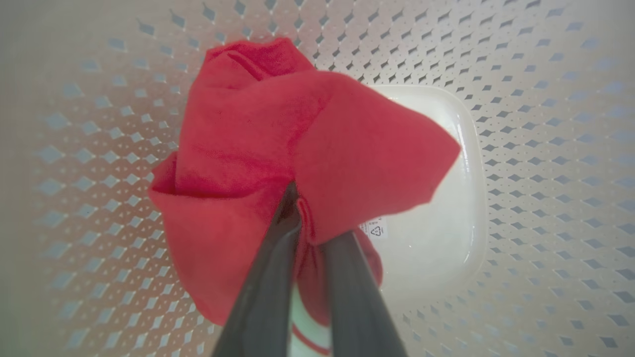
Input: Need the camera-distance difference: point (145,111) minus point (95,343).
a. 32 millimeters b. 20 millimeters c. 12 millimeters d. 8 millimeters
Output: a. 32 millimeters
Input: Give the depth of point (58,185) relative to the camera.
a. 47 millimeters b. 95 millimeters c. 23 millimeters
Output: b. 95 millimeters
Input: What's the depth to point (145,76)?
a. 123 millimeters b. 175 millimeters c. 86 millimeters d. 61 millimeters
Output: a. 123 millimeters
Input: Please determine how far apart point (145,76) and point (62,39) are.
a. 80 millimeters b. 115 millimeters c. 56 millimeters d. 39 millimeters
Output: d. 39 millimeters
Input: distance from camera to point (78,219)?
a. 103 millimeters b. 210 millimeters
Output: a. 103 millimeters
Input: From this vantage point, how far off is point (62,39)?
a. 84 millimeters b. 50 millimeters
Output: a. 84 millimeters
